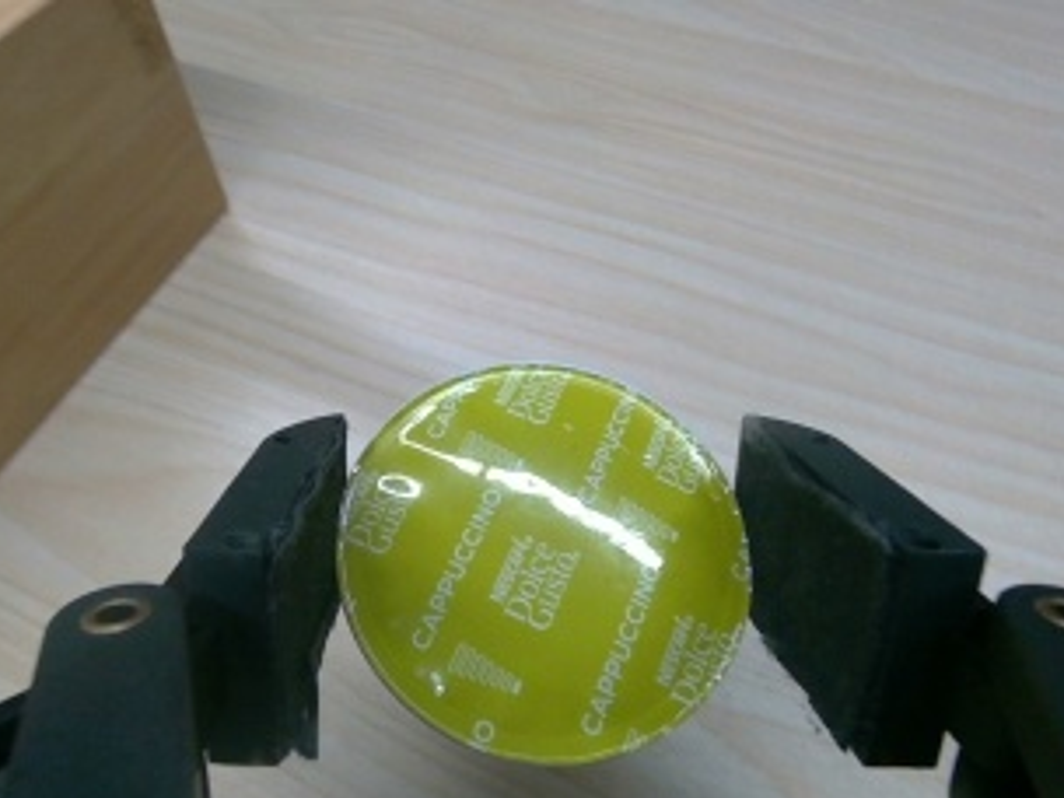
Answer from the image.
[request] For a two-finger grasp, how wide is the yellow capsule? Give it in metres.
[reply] In reality, the yellow capsule is 0.045 m wide.
